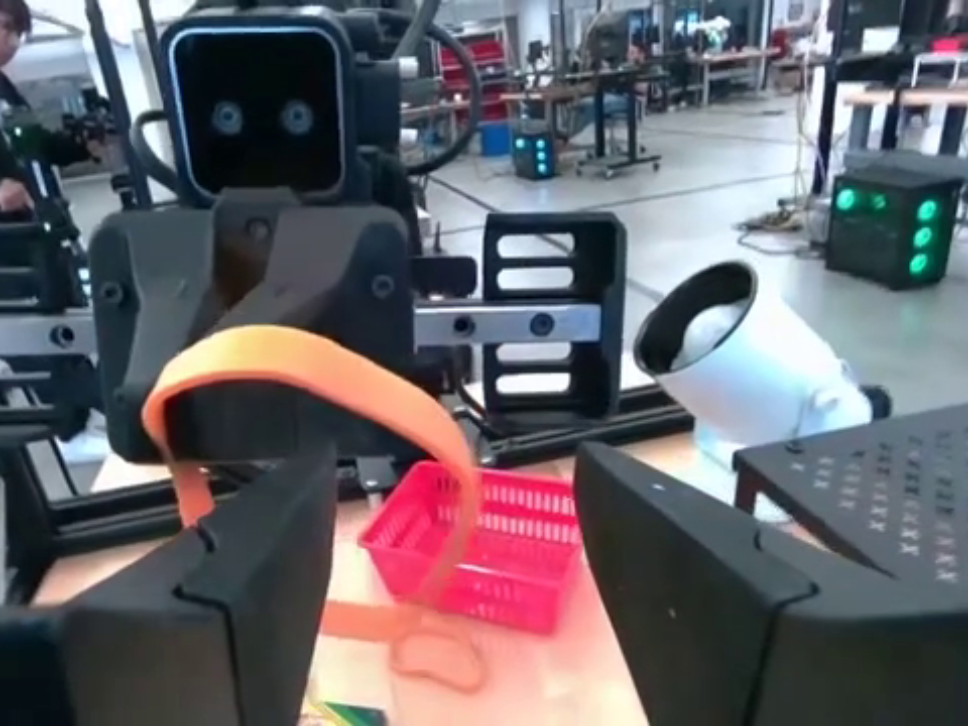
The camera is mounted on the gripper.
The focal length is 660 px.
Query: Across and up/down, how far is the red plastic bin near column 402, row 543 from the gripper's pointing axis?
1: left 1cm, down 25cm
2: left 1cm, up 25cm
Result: 1
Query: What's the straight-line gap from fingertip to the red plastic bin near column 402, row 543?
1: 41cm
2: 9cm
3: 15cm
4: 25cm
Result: 1
